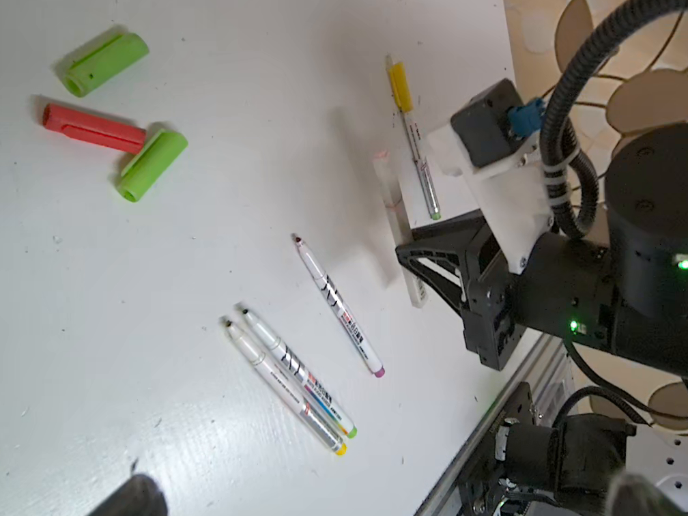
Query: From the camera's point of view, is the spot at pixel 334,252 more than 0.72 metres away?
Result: no
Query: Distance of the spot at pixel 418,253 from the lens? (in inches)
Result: 13
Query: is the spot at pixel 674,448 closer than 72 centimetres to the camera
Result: yes
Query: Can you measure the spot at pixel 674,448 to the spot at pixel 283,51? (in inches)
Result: 18
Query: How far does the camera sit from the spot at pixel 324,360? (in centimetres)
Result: 32
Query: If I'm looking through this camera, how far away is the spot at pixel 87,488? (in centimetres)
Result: 22
